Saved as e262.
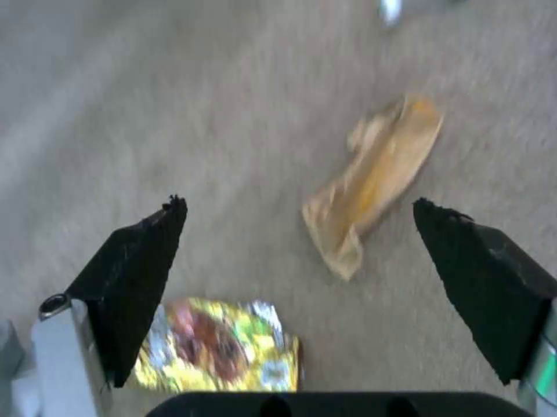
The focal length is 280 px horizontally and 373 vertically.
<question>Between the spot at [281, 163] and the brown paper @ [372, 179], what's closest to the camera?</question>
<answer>The brown paper @ [372, 179].</answer>
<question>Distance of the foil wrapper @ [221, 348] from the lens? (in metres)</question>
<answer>About 0.29 m.</answer>
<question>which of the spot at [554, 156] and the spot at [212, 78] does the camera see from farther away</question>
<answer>The spot at [212, 78].</answer>
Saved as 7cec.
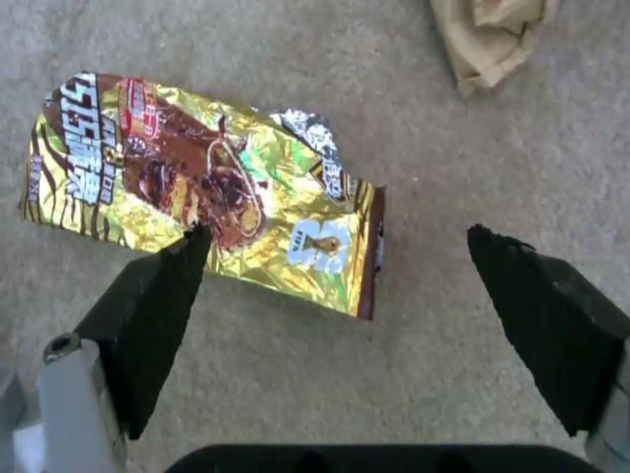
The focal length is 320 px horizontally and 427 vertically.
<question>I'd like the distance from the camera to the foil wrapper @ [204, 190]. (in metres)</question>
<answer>About 0.16 m.</answer>
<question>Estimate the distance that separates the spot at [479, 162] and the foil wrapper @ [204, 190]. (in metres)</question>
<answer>About 0.14 m.</answer>
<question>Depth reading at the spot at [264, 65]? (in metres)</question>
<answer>About 0.17 m.</answer>
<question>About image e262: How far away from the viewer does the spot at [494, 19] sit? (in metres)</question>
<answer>About 0.35 m.</answer>
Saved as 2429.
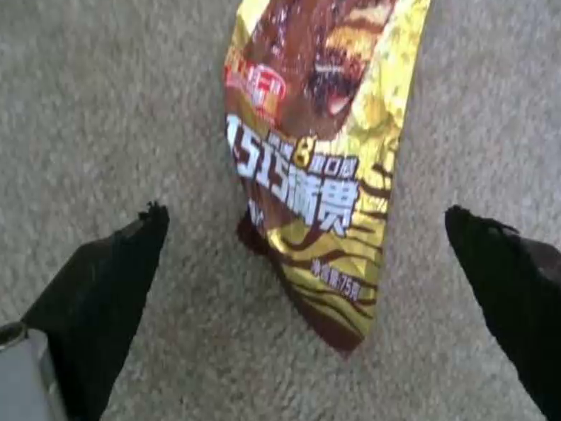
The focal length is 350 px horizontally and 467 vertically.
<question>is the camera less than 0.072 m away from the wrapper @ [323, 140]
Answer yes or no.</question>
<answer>No.</answer>
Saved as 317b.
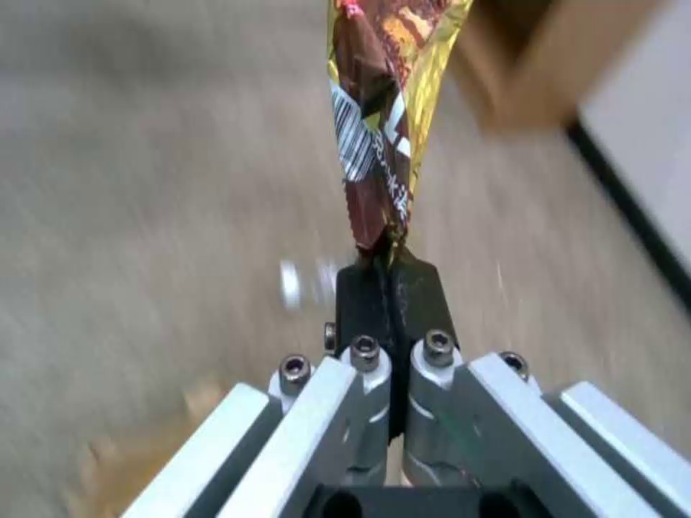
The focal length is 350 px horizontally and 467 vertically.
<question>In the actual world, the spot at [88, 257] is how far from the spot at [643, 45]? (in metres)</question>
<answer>About 1.09 m.</answer>
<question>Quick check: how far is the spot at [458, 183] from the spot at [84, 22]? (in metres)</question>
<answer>About 0.69 m.</answer>
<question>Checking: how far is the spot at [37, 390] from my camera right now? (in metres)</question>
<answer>About 0.34 m.</answer>
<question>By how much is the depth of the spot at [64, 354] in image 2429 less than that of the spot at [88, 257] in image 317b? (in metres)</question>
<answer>0.34 m.</answer>
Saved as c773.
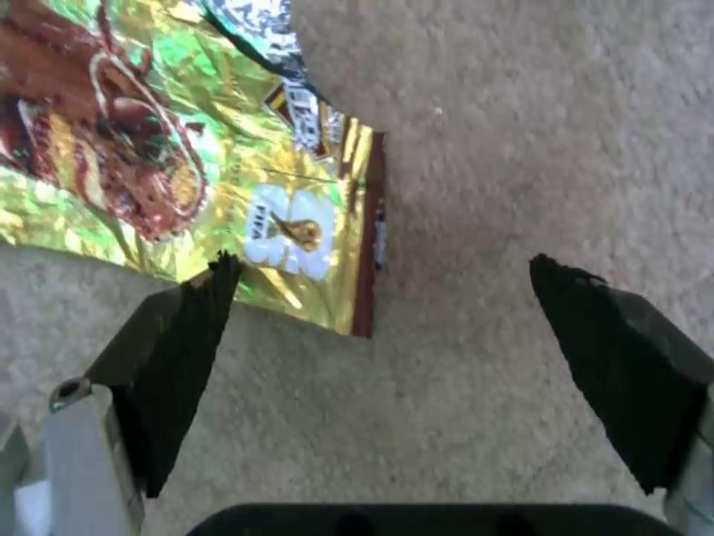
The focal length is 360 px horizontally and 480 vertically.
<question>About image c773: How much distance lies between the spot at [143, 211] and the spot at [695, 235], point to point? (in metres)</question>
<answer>About 0.19 m.</answer>
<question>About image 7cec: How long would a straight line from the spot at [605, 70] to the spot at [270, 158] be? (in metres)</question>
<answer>About 0.17 m.</answer>
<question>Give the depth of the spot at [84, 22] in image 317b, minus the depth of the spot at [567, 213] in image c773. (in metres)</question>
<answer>0.44 m.</answer>
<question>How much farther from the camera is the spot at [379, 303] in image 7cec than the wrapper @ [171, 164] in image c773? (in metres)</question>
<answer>0.04 m.</answer>
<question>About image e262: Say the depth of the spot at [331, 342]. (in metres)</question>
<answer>About 0.29 m.</answer>
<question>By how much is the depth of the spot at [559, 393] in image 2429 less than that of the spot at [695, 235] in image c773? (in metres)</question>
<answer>0.04 m.</answer>
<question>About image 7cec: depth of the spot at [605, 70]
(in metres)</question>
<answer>About 0.15 m.</answer>
